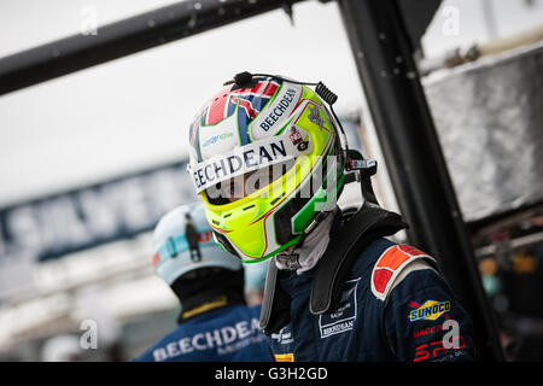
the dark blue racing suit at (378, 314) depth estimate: 145.0 cm.
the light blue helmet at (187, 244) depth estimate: 217.5 cm.
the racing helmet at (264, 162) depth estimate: 151.7 cm.
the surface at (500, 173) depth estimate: 223.7 cm.
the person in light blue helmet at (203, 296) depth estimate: 217.6 cm.
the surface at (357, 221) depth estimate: 156.4 cm.
